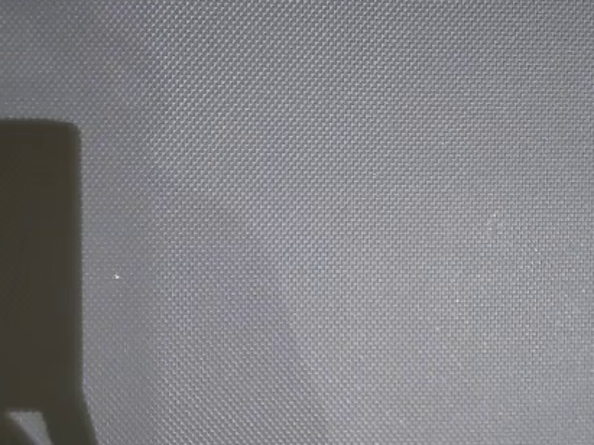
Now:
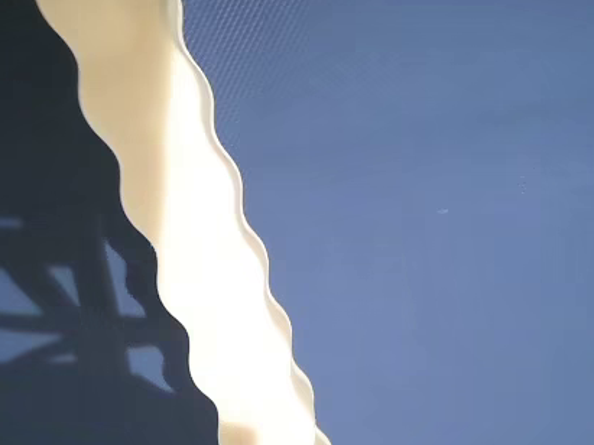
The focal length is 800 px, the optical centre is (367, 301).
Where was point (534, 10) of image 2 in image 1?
out of view
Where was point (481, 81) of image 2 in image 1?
out of view
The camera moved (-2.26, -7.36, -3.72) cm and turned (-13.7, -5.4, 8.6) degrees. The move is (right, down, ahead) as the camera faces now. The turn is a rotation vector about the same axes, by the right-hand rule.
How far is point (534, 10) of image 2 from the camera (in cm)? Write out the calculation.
Match in image 1: out of view, so can't triangulate
Depth ≈ 13.2 cm
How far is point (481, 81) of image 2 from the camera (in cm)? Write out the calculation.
Match in image 1: out of view, so can't triangulate
Depth ≈ 13.7 cm
